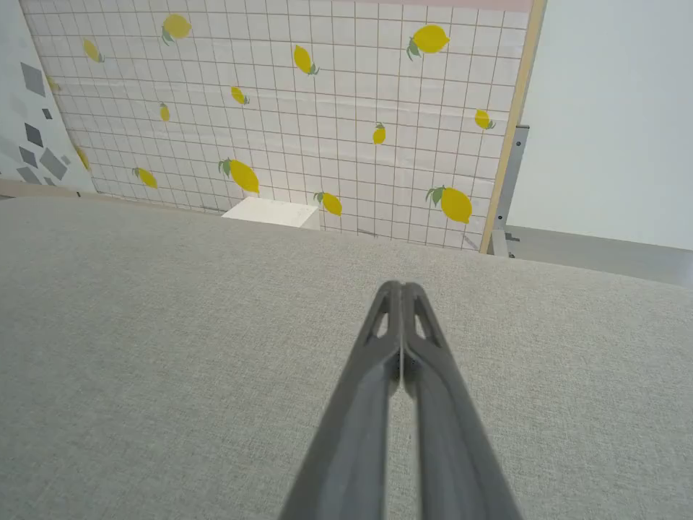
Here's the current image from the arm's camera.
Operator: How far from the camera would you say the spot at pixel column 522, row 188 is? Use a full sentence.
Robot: The spot at pixel column 522, row 188 lies at roughly 98.8 cm from the camera.
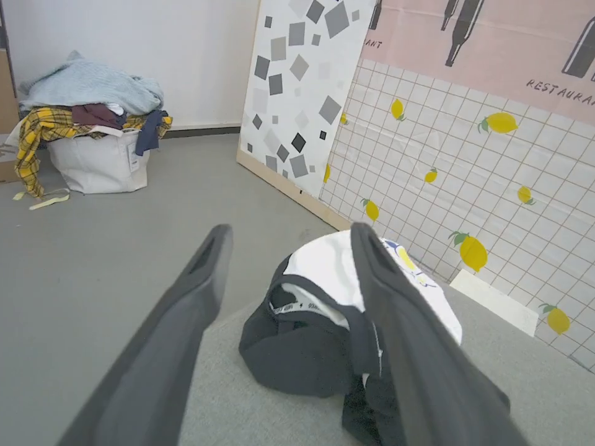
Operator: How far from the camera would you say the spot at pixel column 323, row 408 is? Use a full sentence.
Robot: The spot at pixel column 323, row 408 lies at roughly 28.5 cm from the camera.
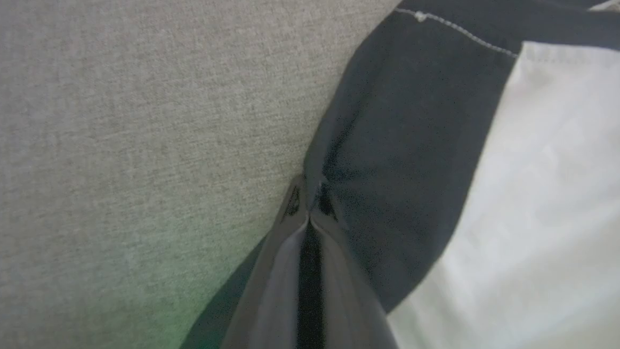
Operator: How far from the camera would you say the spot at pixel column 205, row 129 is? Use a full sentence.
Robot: The spot at pixel column 205, row 129 lies at roughly 10.1 cm from the camera.
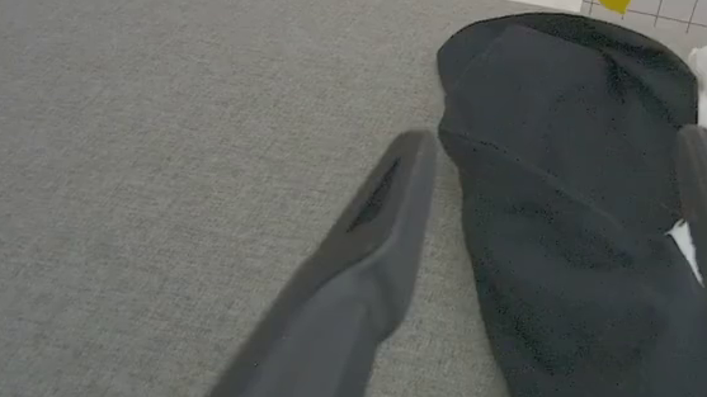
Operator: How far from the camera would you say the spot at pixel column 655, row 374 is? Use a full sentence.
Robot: The spot at pixel column 655, row 374 lies at roughly 18.6 cm from the camera.
